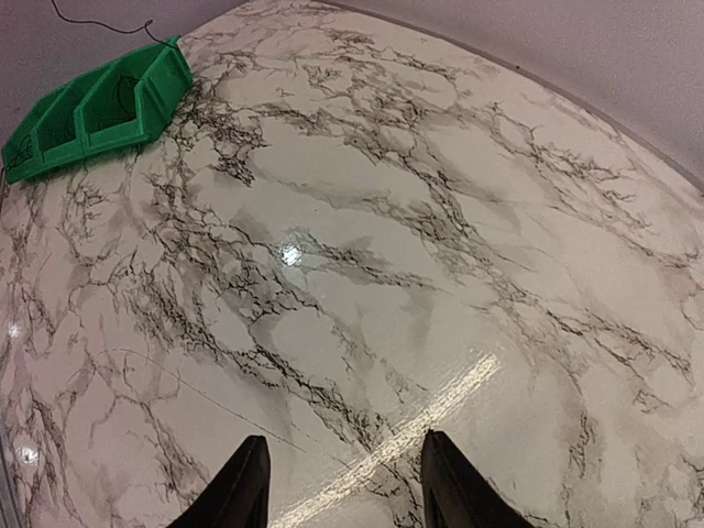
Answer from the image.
Operator: How far off is the spot at (486, 163) from the spot at (481, 496), in cm? Roughly is fine.
Robot: Approx. 30 cm.
Operator: Less than 50 cm from the camera: is that where the spot at (475, 174) is?
Robot: Yep.
Operator: Which has the larger distance to the camera, the spot at (75, 447) or the spot at (167, 73)?
Robot: The spot at (167, 73).
Operator: If I'm looking through this camera, how far away is the spot at (481, 496), in cm? Roughly is fine.
Robot: Approx. 6 cm.
Operator: how much deeper in the frame is the spot at (322, 125) than the spot at (486, 163)
Use cm. Roughly is fine.
Robot: Approx. 7 cm.
Operator: please estimate depth for the spot at (370, 426)
Use cm. Roughly is fine.
Robot: Approx. 22 cm.
Operator: Judging from the image, how far is the spot at (475, 174) from the spot at (167, 73), in cm? Roughly is fine.
Robot: Approx. 42 cm.
Operator: Determine the distance from the spot at (75, 447) to the spot at (370, 426). Use cm. Roughly is fine.
Robot: Approx. 26 cm.
